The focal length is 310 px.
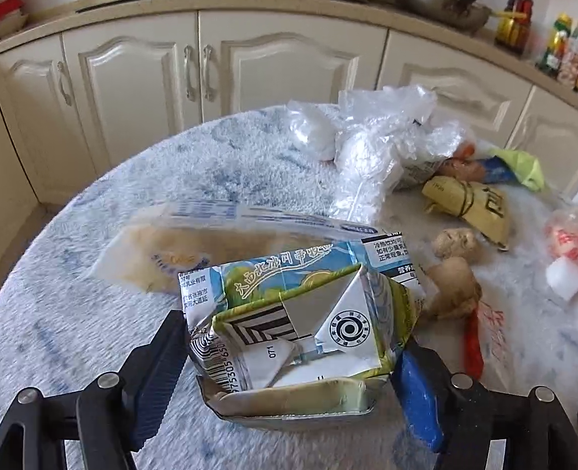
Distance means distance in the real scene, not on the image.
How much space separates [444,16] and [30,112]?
121.5cm

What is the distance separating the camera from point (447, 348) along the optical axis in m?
0.13

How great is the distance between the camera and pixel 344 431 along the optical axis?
0.343ft

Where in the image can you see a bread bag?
[202, 247]

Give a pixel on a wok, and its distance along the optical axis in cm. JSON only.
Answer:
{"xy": [438, 3], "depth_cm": 57.4}

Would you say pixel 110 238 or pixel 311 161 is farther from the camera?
pixel 311 161

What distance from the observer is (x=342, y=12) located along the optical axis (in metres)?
0.50

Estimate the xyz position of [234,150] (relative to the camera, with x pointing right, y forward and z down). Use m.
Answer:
(-0.040, 0.225, -0.062)

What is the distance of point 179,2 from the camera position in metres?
0.49

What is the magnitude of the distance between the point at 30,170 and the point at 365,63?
1.14 metres

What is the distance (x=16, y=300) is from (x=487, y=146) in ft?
1.38

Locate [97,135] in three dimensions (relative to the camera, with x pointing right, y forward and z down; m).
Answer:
(-0.541, 0.747, -0.284)

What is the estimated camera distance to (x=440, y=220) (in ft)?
0.64

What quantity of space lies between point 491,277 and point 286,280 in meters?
0.14

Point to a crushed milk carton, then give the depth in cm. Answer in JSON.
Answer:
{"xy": [302, 337], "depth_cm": 8.9}

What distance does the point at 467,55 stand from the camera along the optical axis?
0.52 meters

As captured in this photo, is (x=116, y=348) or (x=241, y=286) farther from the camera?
(x=116, y=348)

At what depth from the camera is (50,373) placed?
10.0 centimetres

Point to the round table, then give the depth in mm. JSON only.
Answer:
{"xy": [81, 297], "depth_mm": 130}

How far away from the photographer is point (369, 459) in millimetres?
96

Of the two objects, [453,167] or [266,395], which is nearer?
[266,395]
